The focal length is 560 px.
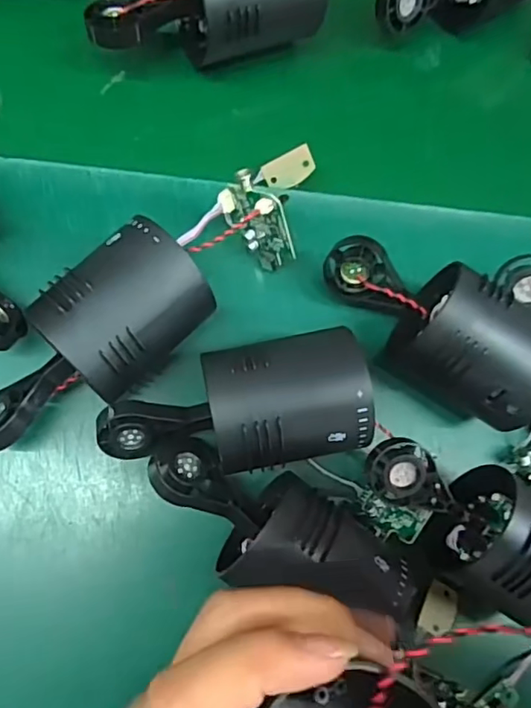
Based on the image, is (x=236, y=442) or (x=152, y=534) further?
(x=152, y=534)

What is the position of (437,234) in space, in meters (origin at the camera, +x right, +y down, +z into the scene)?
(0.091, -0.063, 0.316)

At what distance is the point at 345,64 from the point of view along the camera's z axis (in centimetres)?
35.4

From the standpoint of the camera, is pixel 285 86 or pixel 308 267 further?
pixel 285 86

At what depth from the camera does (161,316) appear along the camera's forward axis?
229 millimetres

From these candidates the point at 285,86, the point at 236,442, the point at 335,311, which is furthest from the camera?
the point at 285,86

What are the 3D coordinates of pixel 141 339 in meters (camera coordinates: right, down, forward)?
(-0.051, -0.005, 0.225)

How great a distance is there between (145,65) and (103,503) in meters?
0.232

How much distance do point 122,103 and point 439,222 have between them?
7.11 inches

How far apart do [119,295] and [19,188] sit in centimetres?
10.1

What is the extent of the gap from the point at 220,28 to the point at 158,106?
0.170ft

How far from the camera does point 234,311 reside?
11.32 inches

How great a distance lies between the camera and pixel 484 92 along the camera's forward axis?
381mm

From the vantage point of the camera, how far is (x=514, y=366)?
0.255 meters

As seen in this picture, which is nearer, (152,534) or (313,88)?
(152,534)

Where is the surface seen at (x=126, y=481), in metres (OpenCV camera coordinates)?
(-0.066, 0.061, 0.260)

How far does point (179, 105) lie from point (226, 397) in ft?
0.581

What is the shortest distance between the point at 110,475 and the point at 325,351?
11.7cm

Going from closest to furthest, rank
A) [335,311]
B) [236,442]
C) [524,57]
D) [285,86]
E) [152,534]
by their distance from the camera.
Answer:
[236,442]
[152,534]
[335,311]
[285,86]
[524,57]

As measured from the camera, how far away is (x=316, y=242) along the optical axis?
306 millimetres

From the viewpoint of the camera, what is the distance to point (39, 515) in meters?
0.249

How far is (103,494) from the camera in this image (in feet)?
0.842

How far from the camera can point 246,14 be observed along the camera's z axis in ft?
0.912
